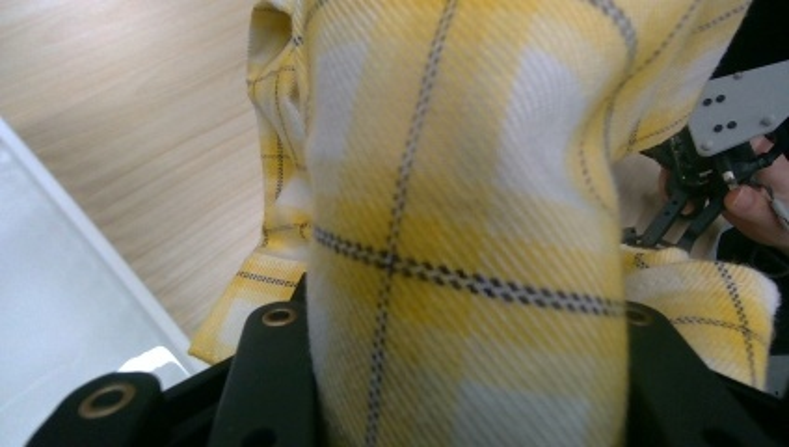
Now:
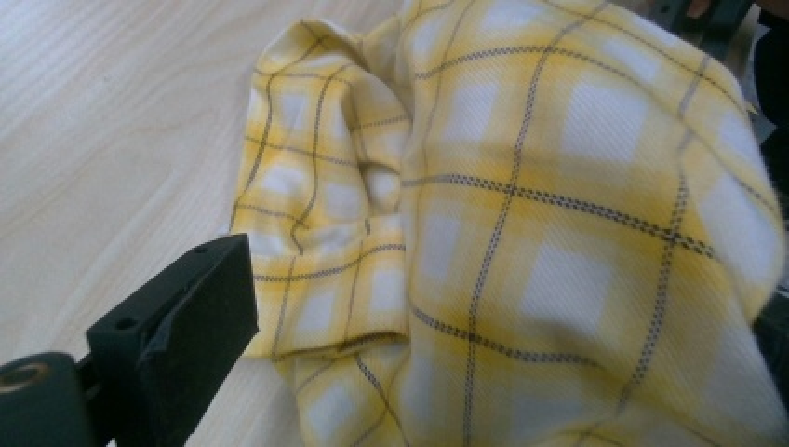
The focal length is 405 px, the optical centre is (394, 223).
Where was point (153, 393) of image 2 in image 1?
on the gripper
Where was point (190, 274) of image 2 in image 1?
on the gripper
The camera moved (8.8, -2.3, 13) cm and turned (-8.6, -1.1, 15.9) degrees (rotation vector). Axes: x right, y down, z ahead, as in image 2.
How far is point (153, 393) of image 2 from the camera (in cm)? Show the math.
Same point in image 1: it moves with the camera, so can't triangulate
Depth by eye ≈ 6.1 cm
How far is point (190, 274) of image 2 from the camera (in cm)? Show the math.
Same point in image 1: it moves with the camera, so can't triangulate
Depth by eye ≈ 7.6 cm
